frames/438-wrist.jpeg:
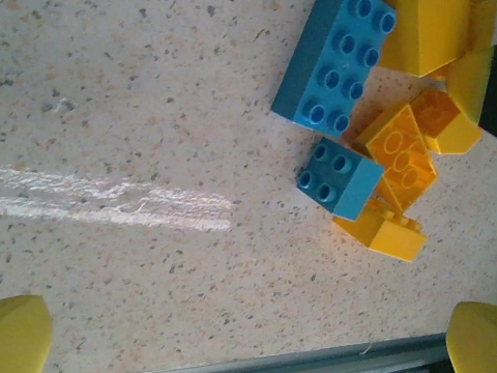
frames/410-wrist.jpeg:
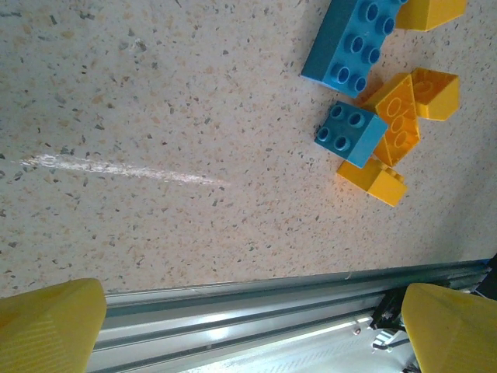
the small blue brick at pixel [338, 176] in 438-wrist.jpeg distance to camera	20.1 centimeters
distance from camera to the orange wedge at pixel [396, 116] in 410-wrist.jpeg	20.6 centimeters
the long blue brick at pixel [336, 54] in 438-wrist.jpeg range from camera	17.6 centimeters
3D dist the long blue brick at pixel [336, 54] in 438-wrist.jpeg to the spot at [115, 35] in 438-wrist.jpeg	9.3 centimeters
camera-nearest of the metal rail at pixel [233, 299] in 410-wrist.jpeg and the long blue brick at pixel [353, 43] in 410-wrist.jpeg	the long blue brick
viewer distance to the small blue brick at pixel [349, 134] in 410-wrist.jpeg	18.6 centimeters
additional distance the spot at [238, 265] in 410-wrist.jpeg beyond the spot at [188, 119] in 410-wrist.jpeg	7.5 centimeters
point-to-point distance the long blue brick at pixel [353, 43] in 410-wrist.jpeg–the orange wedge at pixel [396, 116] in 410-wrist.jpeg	6.9 centimeters
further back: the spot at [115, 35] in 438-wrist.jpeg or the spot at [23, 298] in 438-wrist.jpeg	the spot at [115, 35] in 438-wrist.jpeg
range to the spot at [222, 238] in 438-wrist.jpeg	21.4 centimeters
